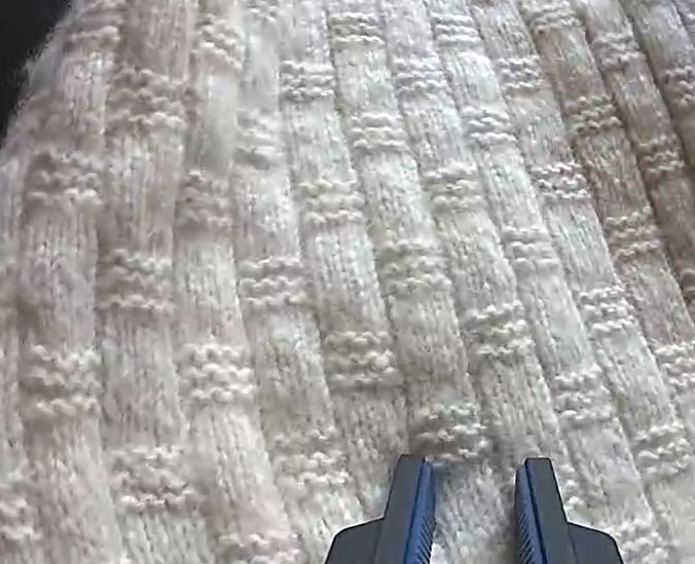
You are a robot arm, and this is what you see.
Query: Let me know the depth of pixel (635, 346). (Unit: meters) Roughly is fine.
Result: 0.13 meters.
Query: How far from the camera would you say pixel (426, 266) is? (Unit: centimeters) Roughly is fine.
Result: 13 centimeters.
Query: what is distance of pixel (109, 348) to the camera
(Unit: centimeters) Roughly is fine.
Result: 12 centimeters.
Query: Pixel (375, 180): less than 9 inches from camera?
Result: Yes.
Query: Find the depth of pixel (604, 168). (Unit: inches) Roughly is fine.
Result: 6 inches.
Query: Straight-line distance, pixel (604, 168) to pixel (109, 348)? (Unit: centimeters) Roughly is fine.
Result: 12 centimeters.
